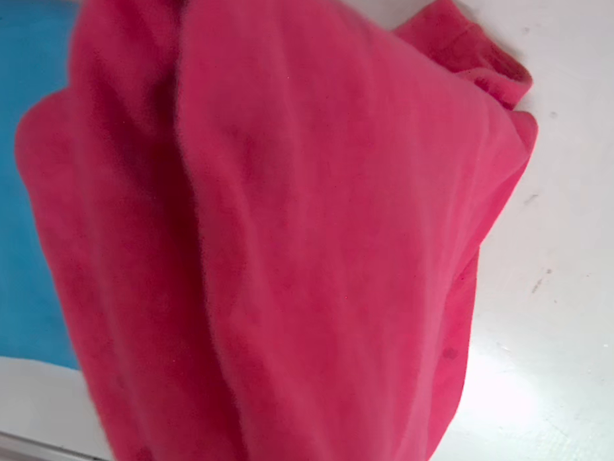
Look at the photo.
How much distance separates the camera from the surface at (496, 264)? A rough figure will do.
Estimated at 0.28 m.
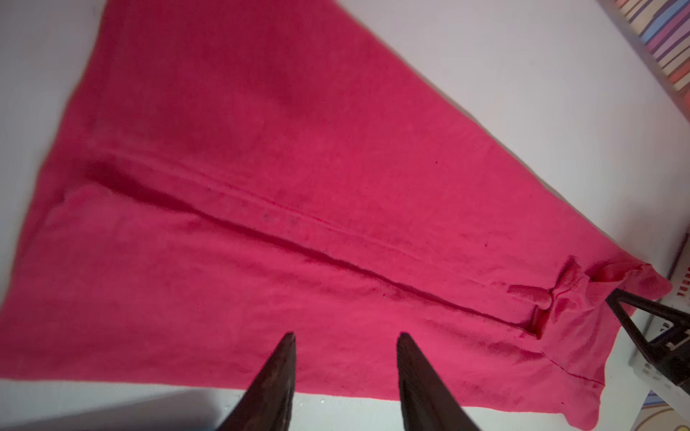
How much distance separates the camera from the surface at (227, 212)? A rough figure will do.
Estimated at 0.15 m.
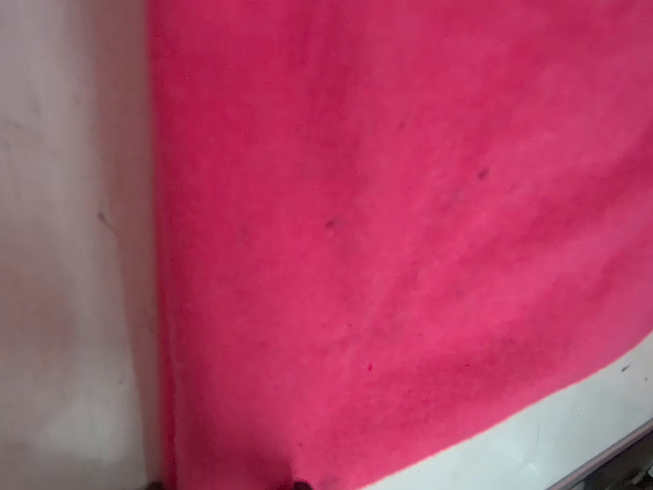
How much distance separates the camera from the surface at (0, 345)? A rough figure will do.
Estimated at 0.05 m.
